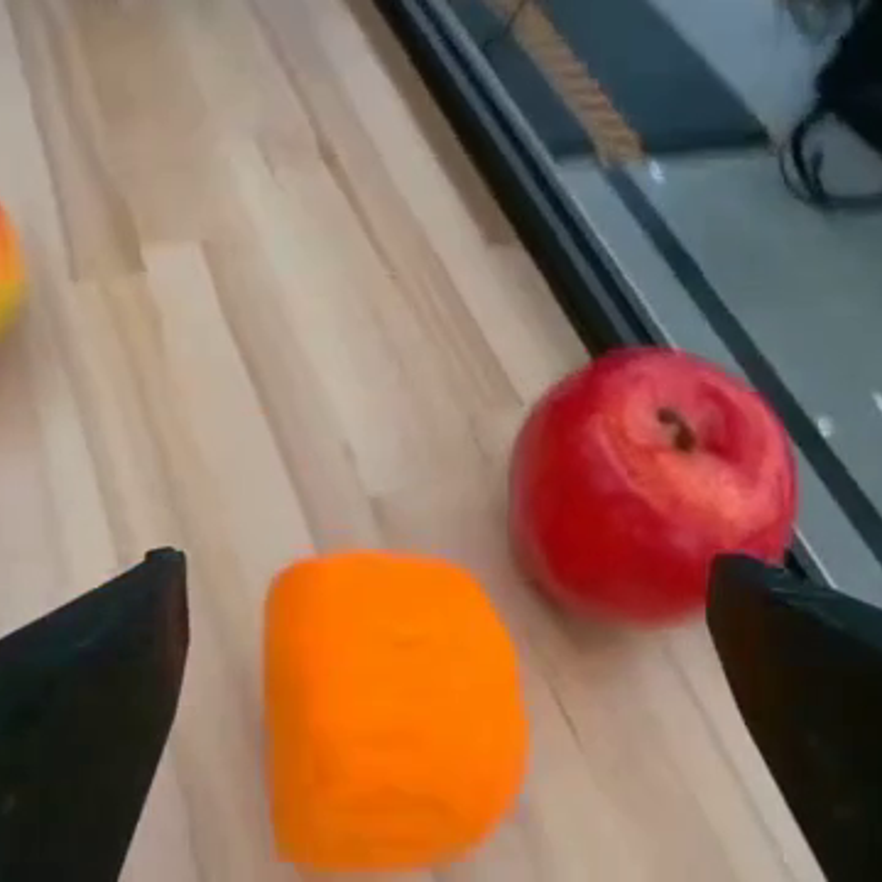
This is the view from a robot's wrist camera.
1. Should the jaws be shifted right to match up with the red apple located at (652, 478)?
yes
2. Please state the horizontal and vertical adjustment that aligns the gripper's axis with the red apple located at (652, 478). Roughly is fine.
Right: 2 inches, down: 1 inch.
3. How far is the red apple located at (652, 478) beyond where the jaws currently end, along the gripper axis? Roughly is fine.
About 4 inches.
